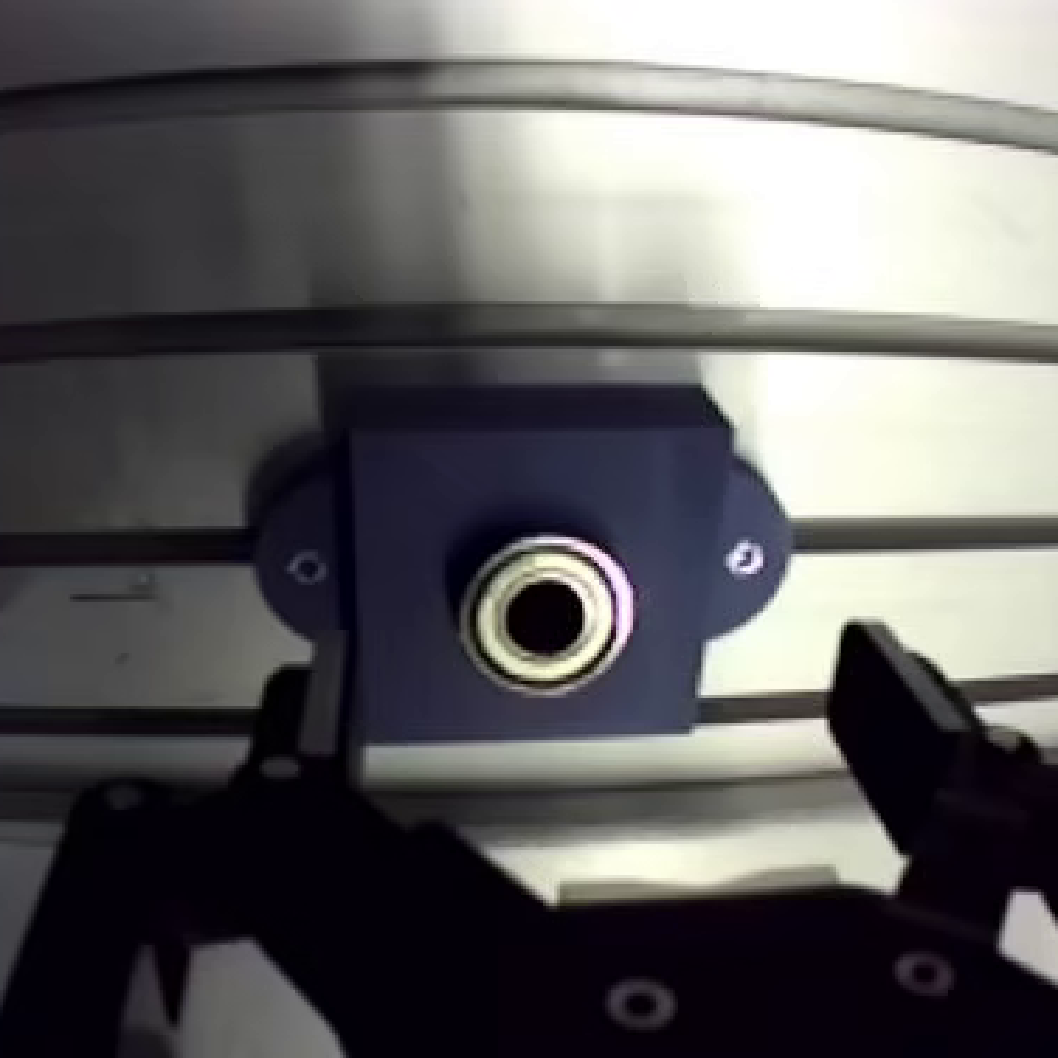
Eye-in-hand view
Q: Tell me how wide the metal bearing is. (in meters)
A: 0.035 metres.
